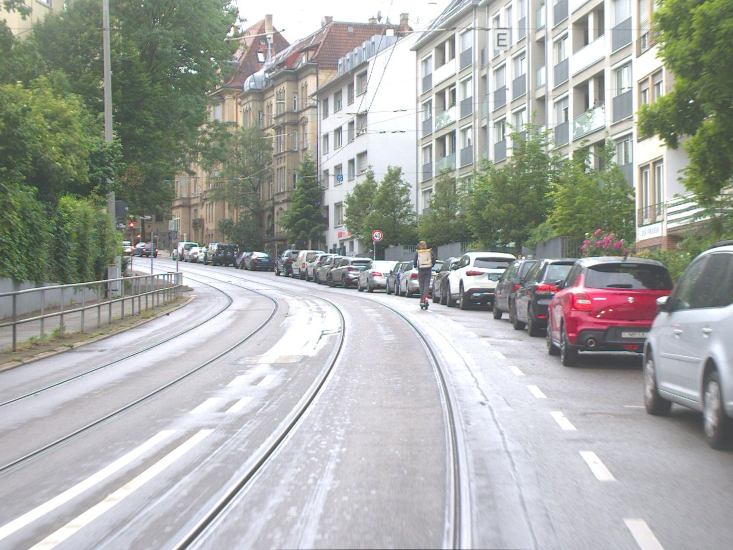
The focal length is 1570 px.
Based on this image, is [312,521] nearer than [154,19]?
Yes

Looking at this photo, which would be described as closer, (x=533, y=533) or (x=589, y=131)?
(x=533, y=533)

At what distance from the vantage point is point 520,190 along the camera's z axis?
63312mm

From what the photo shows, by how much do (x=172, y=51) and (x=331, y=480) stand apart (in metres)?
71.4

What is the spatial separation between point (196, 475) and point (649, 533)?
11.4 ft

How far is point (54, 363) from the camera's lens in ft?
73.3

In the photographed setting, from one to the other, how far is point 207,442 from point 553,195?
53.0 meters

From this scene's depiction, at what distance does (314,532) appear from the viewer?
862cm

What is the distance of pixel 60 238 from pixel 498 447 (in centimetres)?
2727

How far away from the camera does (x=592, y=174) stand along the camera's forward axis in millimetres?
57577

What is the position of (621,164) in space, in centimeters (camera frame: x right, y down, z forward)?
(945, -405, 5795)

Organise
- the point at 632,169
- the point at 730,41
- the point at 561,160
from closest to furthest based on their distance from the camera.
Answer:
the point at 730,41 < the point at 632,169 < the point at 561,160

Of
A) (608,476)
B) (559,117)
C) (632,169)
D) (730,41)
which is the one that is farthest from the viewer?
(559,117)

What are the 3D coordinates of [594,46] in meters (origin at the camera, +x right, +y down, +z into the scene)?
(10.06, -9.98, 68.96)

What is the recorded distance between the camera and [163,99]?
77248 millimetres

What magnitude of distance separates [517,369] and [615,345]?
4.45 feet

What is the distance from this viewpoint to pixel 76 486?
34.4 feet

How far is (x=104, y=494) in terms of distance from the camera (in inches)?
397

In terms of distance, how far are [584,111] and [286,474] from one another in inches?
2356

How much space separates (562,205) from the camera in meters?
64.7

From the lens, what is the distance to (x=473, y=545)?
811cm

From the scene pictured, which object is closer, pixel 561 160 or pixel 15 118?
pixel 15 118

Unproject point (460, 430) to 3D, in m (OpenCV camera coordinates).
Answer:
(0.80, 1.30, 13.28)
